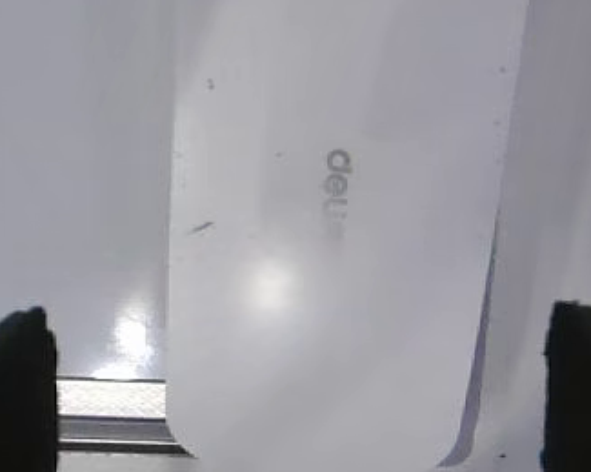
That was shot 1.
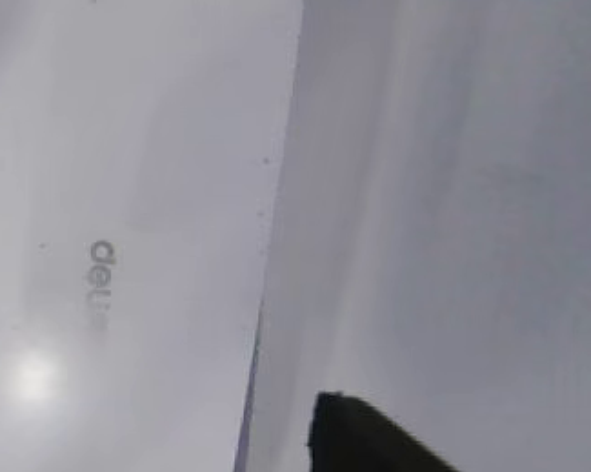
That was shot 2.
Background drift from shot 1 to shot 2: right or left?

Left.

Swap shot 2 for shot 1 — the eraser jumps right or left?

Right.

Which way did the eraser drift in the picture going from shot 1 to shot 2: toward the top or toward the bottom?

Toward the bottom.

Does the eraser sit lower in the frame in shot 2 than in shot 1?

Yes.

